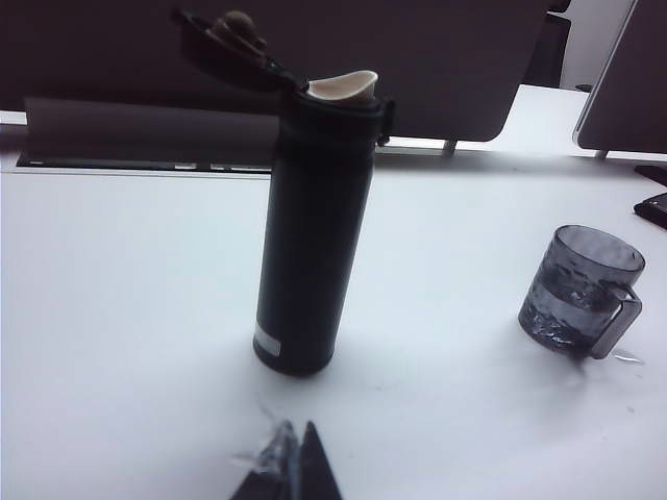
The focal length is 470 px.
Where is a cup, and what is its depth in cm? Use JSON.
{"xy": [579, 291], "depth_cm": 39.9}
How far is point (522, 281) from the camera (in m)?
0.53
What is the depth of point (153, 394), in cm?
31.5
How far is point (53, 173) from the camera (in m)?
0.55
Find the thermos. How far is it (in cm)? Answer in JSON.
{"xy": [316, 223], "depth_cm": 28.5}
